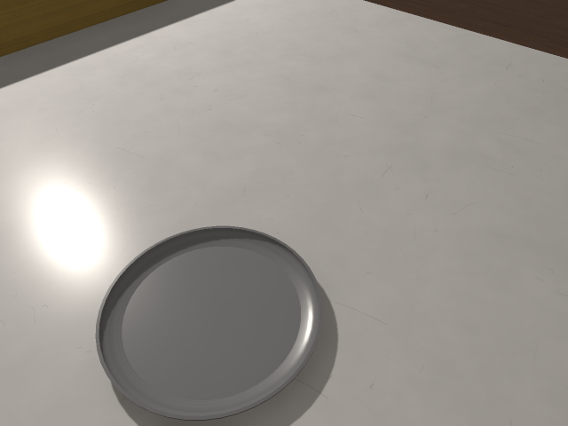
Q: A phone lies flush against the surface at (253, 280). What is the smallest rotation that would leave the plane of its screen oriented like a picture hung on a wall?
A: About 90°.
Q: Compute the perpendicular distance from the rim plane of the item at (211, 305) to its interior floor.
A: About 1.1 centimetres.
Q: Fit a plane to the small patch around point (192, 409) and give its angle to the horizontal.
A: About 22°.
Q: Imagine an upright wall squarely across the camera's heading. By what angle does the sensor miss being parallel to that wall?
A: About 44°.
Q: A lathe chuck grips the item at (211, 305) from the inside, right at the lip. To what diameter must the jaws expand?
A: About 19.3 centimetres.
